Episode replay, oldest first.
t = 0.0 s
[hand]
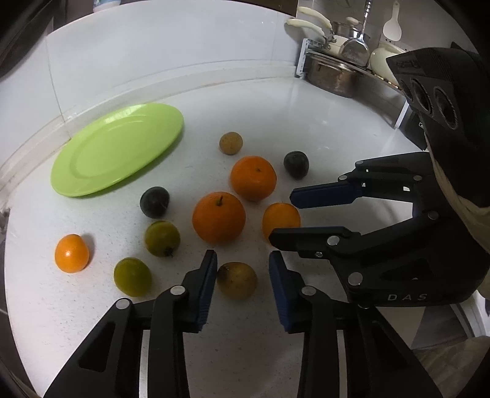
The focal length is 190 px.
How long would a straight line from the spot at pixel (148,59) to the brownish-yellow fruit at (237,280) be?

Roughly 42.2 centimeters

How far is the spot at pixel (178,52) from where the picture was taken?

Roughly 28.8 centimeters

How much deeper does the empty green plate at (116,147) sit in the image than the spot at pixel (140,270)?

Roughly 10.4 centimeters

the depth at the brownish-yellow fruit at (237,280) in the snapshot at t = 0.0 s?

Roughly 10.6 centimeters

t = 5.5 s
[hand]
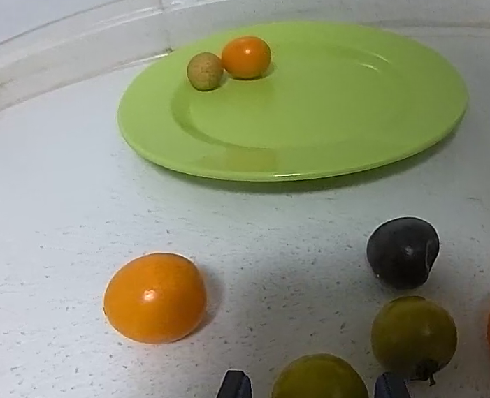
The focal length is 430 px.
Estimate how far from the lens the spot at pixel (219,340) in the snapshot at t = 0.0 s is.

Roughly 10.3 centimeters

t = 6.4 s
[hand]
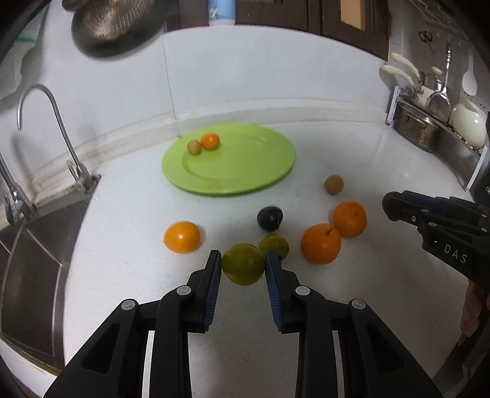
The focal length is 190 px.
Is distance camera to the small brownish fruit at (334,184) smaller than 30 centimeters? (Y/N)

Y

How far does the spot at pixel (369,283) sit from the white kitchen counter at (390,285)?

Roughly 2.9 centimeters

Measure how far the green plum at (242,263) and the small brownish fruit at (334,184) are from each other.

Roughly 18.1 centimeters

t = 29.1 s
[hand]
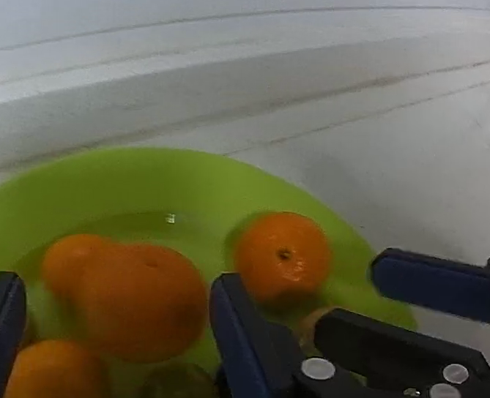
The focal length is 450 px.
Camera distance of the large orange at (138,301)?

Roughly 13.1 centimeters

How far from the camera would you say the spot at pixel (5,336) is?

Roughly 8.8 centimeters

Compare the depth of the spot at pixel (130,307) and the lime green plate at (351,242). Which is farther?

The lime green plate at (351,242)

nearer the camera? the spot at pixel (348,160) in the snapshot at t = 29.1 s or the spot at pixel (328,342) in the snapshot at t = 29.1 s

The spot at pixel (328,342) in the snapshot at t = 29.1 s

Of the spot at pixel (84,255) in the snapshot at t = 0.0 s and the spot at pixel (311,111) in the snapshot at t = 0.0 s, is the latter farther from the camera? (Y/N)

Y

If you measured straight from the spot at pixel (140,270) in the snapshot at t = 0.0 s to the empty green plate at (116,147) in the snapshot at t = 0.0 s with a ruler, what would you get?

Roughly 19.7 centimeters

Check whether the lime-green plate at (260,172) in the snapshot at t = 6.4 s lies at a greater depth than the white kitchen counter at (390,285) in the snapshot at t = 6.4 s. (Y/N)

Y

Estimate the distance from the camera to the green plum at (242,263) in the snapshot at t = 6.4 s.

Roughly 11.1 centimeters

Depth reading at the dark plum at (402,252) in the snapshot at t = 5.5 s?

Roughly 14.4 centimeters

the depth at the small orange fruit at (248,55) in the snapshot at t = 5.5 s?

Roughly 28.7 centimeters

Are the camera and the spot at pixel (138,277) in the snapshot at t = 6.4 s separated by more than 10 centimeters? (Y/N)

Y

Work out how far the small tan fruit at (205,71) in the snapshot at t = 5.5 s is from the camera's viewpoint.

Roughly 28.4 centimeters

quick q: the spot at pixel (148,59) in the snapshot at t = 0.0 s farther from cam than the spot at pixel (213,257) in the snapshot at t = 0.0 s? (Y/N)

Y

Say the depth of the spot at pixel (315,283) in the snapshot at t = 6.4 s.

Roughly 15.8 centimeters

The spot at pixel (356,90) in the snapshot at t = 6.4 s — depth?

Roughly 41.2 centimeters

